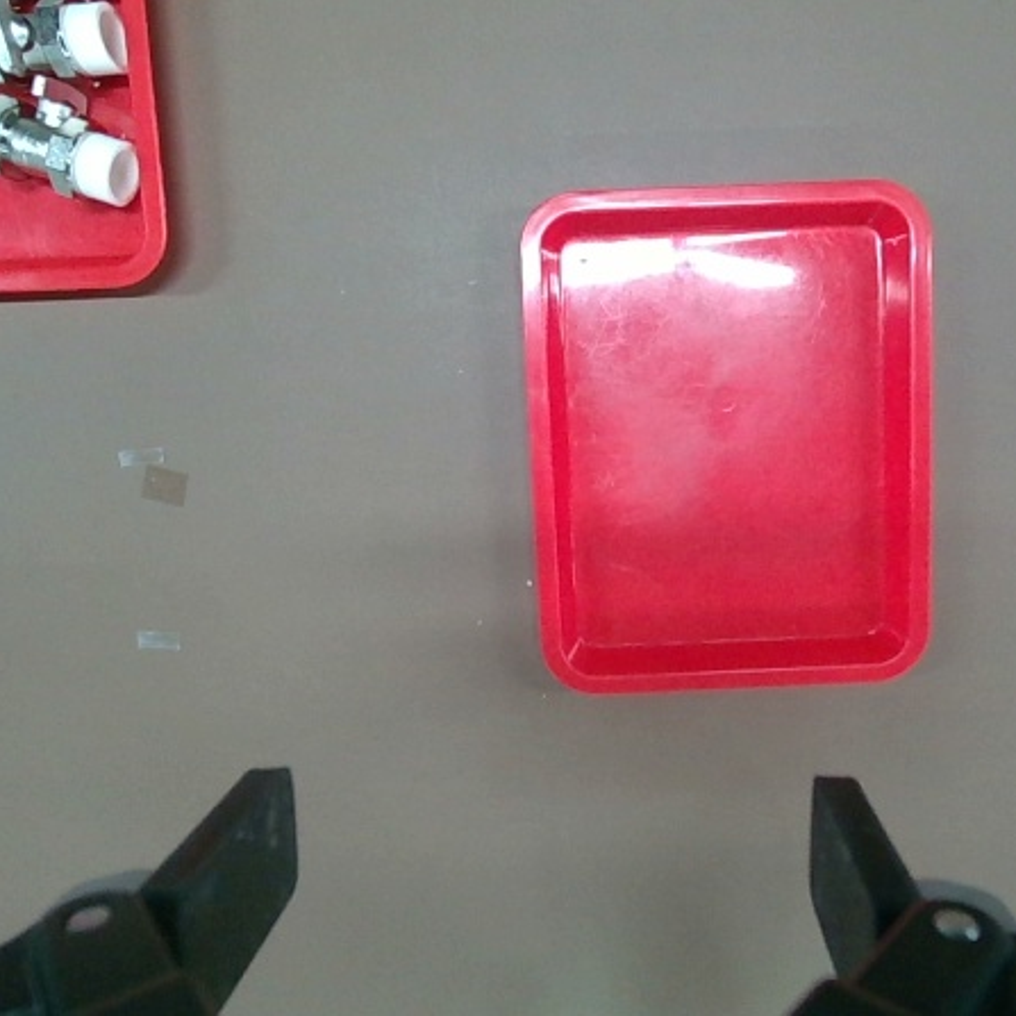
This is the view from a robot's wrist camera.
Measured side to side, is the plain red tray near (x=728, y=335) larger than 25 inches? True or false?
Answer: false
What's the z-distance of the plain red tray near (x=728, y=335) from the camera, in inches?
Answer: 23.6
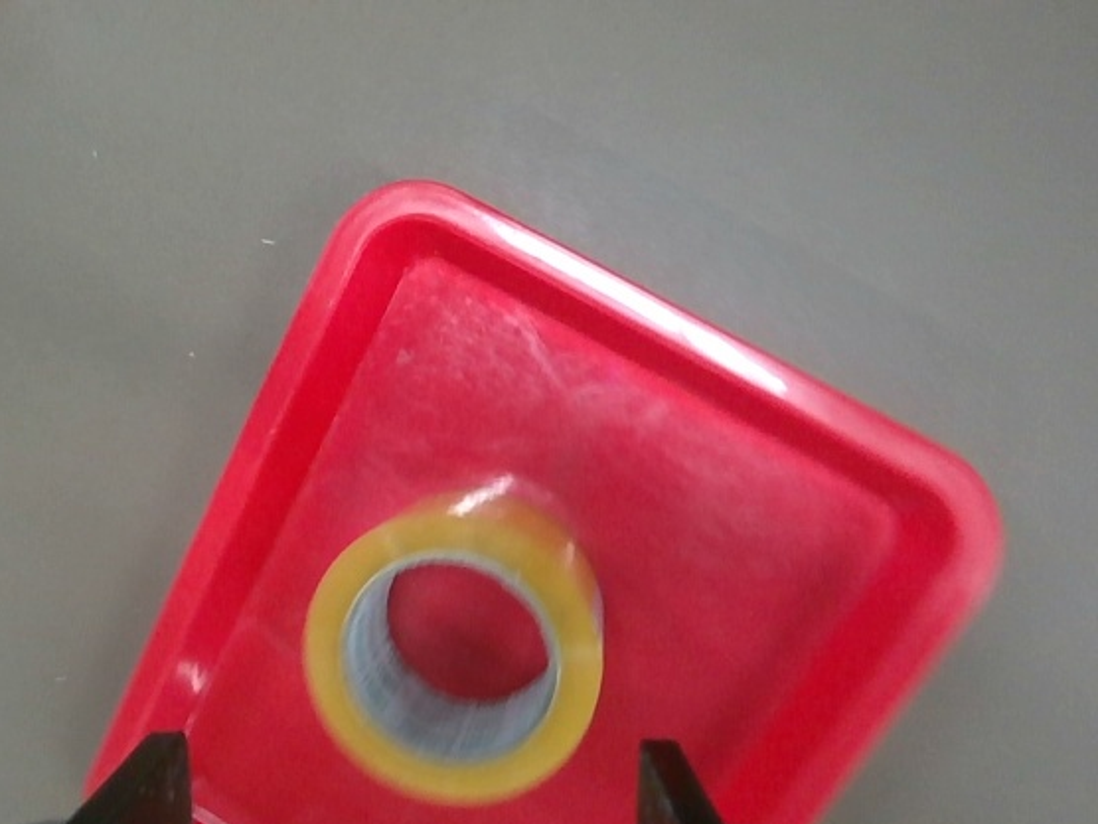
Measured side to side, is the tape near (x=447, y=749) larger than 9 inches? True or false?
Answer: false
What's the z-distance of the tape near (x=447, y=749) from the camera, in inches?
Answer: 11.6
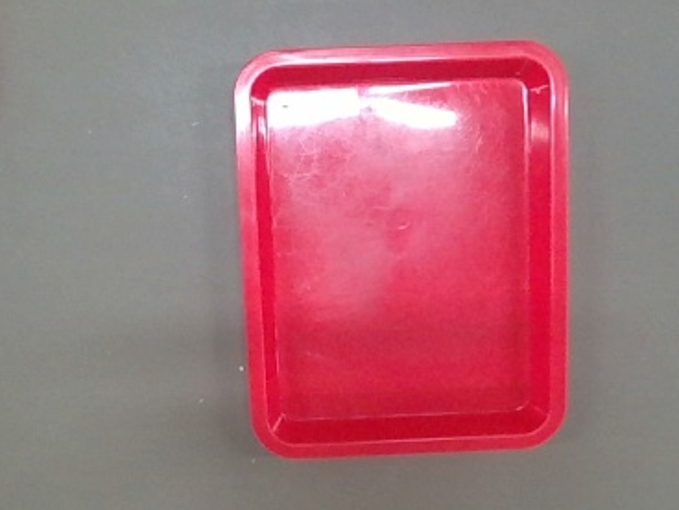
What's the z-distance of the plain red tray near (x=403, y=167) from the camera, in inches?
Answer: 23.6
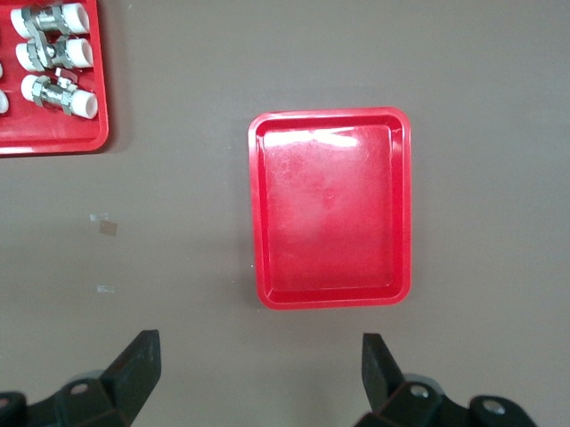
What's the z-distance of the plain red tray near (x=331, y=175) from the camera, in inches?
Answer: 23.4
